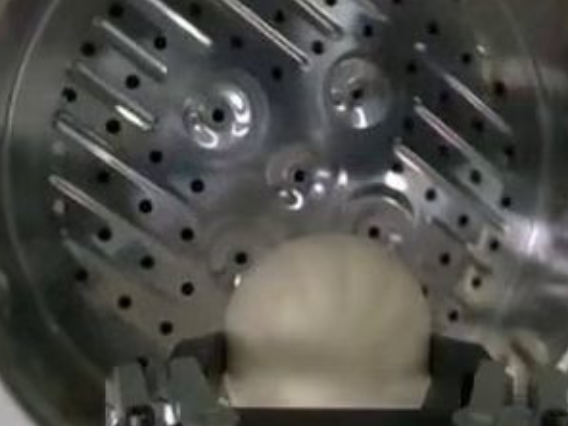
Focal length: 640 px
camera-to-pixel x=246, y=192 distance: 31.7 centimetres.
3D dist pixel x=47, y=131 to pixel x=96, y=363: 11.2 centimetres.
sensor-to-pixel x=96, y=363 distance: 30.6 centimetres.
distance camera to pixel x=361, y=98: 31.8 centimetres.
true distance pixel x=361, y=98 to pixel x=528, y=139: 9.7 centimetres.
